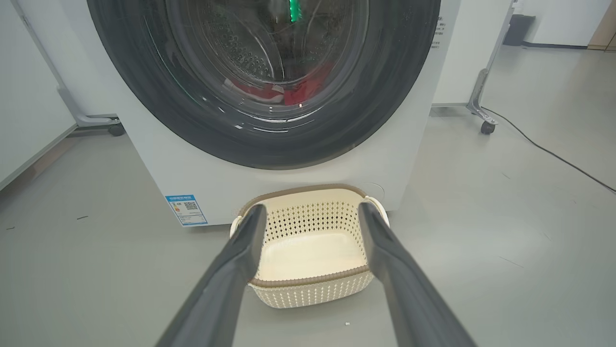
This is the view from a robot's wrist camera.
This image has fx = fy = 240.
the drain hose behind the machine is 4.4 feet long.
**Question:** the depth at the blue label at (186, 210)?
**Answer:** 0.541m or so.

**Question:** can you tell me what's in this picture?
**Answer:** two dark gripper fingers reach toward a cream plastic basket on the floor in front of a white front-loading washing machine with something red inside.

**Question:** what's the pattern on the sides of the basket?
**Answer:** rows of small holes

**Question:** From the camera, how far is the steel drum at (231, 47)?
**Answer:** Approximately 0.402m.

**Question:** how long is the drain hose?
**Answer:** 4.4 feet

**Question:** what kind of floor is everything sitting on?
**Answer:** it's a smooth, plain grey floor with a slight shine.

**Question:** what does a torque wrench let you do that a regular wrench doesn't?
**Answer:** it lets you tighten a bolt to a specific torque so it's not too loose or too tight.

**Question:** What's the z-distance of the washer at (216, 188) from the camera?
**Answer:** The camera is 0.503m from the washer at (216, 188).

